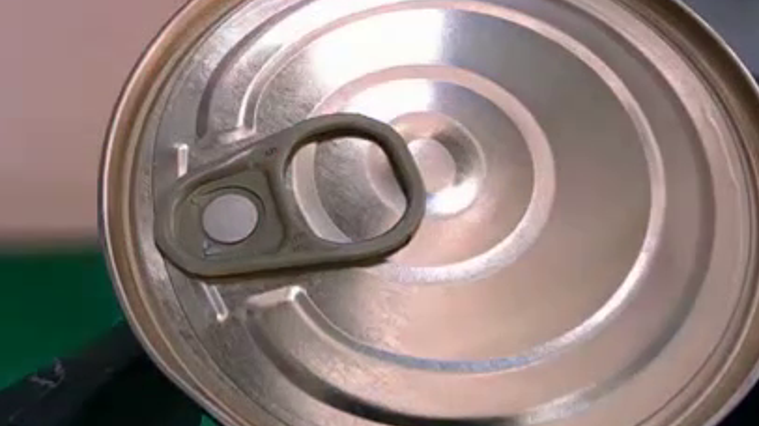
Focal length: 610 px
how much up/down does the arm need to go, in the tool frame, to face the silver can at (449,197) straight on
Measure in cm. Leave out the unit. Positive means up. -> 2.9
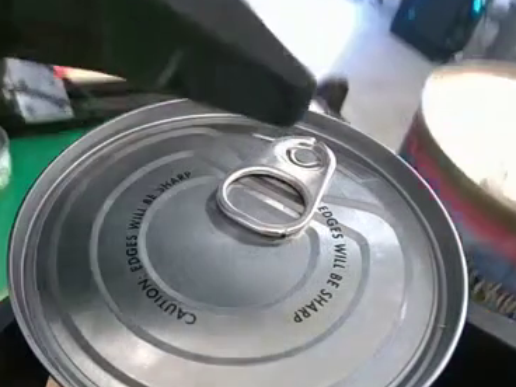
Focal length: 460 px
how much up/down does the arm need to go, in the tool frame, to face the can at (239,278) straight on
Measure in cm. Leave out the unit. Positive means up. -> 1.9
